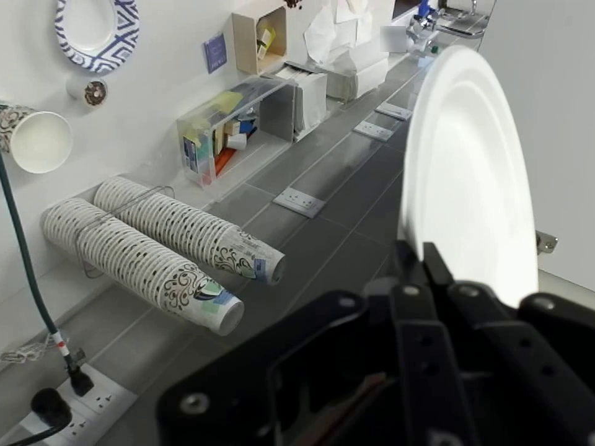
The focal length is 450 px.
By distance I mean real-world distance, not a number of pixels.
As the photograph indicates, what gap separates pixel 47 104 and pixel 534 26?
0.701m

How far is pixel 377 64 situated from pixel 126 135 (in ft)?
2.965

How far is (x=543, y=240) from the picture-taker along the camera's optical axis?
0.497 metres

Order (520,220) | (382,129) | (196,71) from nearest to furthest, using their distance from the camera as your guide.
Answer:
(520,220) → (196,71) → (382,129)

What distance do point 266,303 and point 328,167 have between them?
1.647 ft

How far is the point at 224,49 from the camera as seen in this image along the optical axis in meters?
1.053

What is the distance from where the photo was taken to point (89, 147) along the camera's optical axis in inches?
33.49

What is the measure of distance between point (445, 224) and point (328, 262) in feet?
2.475

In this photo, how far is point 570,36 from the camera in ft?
1.390

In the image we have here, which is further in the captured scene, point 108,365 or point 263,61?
point 263,61

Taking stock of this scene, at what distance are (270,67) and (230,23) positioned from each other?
0.181 meters

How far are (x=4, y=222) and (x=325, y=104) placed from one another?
0.873m

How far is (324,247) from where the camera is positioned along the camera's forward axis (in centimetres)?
99.9

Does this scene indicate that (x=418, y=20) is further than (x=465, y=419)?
Yes

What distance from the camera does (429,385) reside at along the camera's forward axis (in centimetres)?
8.1

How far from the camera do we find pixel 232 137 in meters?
1.173

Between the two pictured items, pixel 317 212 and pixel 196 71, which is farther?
pixel 317 212

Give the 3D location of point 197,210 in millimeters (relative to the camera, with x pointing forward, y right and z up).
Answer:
(875, -188, 23)

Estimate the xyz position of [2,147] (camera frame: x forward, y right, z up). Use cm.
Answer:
(61.5, -37.8, 9.8)

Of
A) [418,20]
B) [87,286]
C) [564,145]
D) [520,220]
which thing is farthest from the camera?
[418,20]

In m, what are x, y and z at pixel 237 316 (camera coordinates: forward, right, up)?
(0.731, -0.095, -0.149)

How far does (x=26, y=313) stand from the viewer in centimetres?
82.5

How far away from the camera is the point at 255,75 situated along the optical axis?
1135 mm
